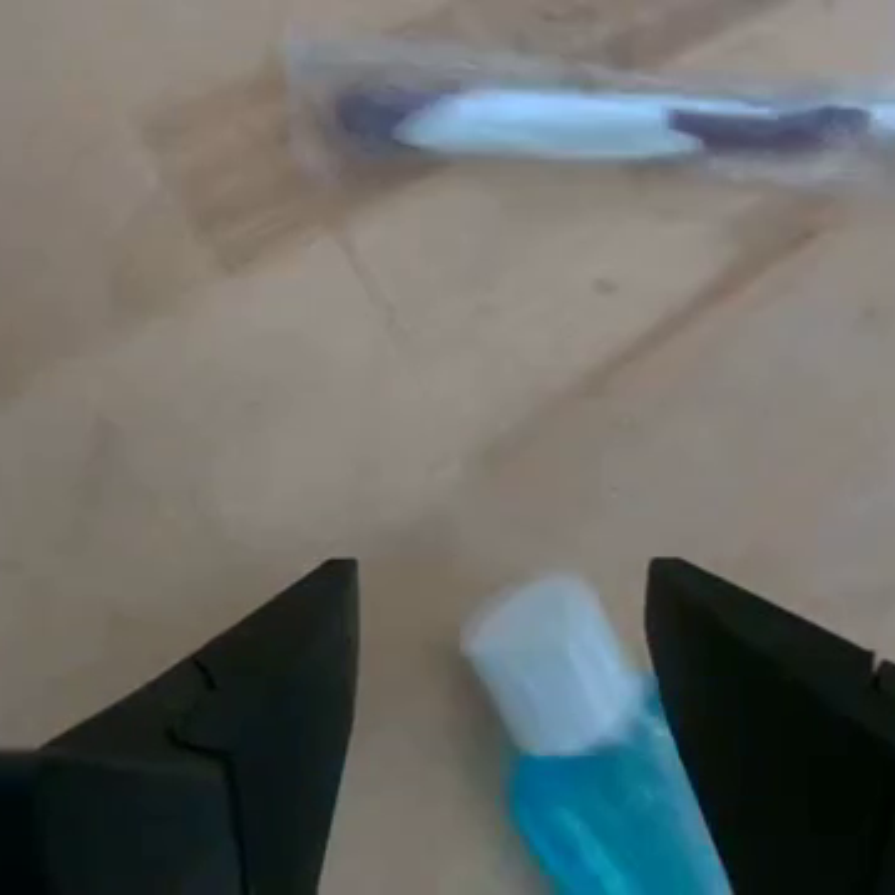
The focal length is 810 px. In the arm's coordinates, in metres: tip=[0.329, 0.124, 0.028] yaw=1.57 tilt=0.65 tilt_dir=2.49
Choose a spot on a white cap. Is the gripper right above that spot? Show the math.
White cap: pixel (545, 650)
Where the gripper would land: (419, 583)
Offset right in the picture ≈ 0.013 m
Offset up in the picture ≈ -0.009 m
Picture right, in the arm's axes = (cos(yaw), sin(yaw)) = (cos(1.57), sin(1.57)) = (0.001, 1.000)
Picture up, in the arm's axes = (-sin(yaw), cos(yaw)) = (-1.000, 0.001)
Move = offset right × picture right + offset up × picture up = 0.013 × (0.001, 1.000) + (-0.009) × (-1.000, 0.001) = (0.009, 0.013) m
New position = tip + move = (0.329, 0.124) + (0.009, 0.013) = (0.338, 0.137) m
Length of the move = √(0.009² + 0.013²) = 0.016 m
Lined up (within 0.02 m)? 0.016 < 0.02, so yes
